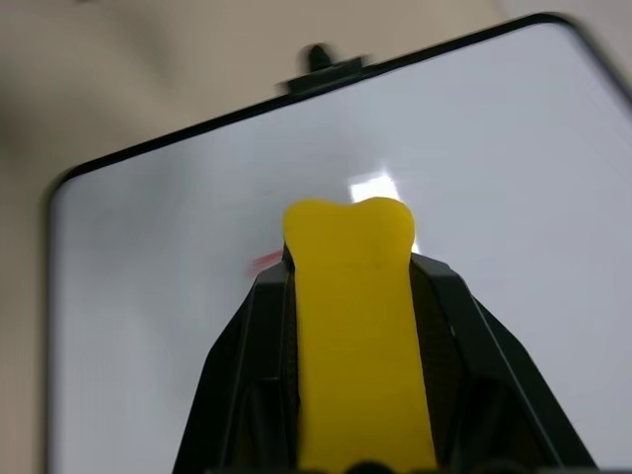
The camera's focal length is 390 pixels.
Give me the depth of the point at x=406, y=399. [mm] Number only.

76

Please compute the straight-line distance between the point at x=406, y=399 and the eraser @ x=355, y=337. [mm] Number only.

15

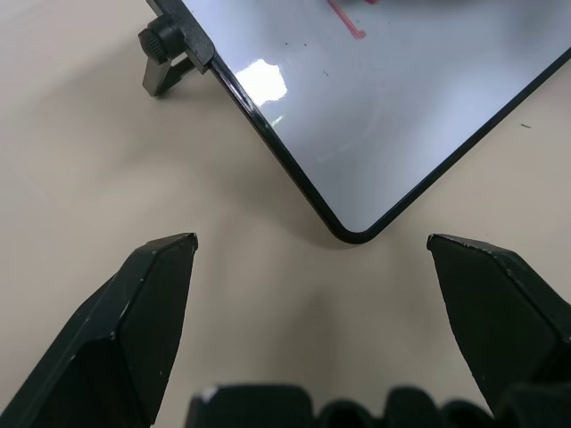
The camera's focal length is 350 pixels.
Give me the depth of the red stroke @ x=347, y=20. [mm] Number only.

136

Please compute the straight-line distance between the point at x=409, y=176 and the red stroke @ x=347, y=20. [mm] Number only.

66

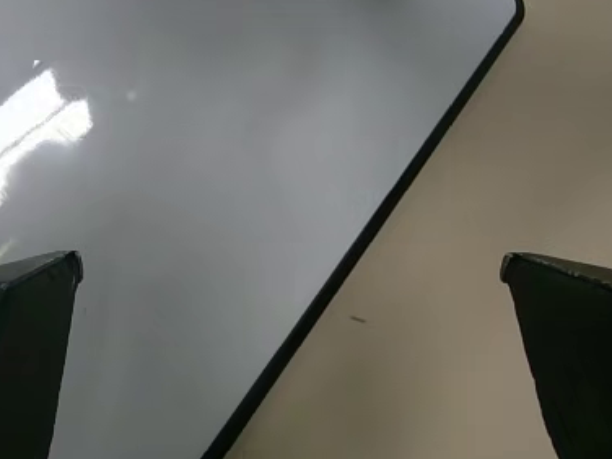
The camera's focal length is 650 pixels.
Give me the depth of the point at x=269, y=191. [mm] Number only.

169

Please compute the straight-line distance between the point at x=269, y=191 and the point at x=13, y=342. [mm] Number only.

104

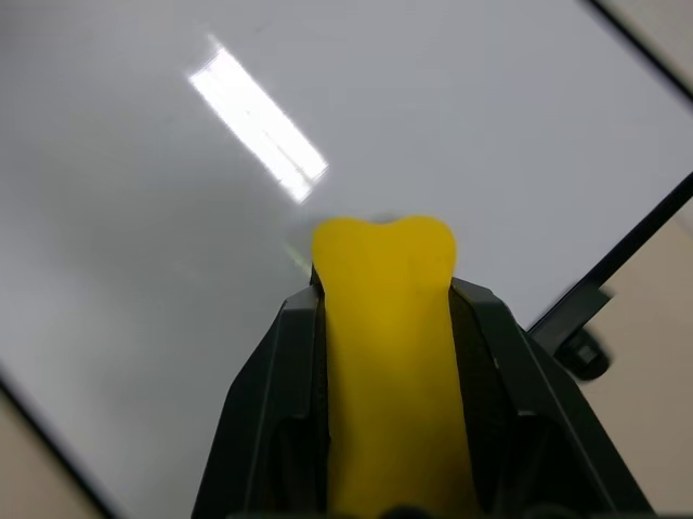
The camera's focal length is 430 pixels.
Give me the depth of the point at x=392, y=447. [mm] Number only.

77

Please compute the straight-line distance between the eraser @ x=386, y=358 and the point at x=379, y=422. [mm] Number only.

12

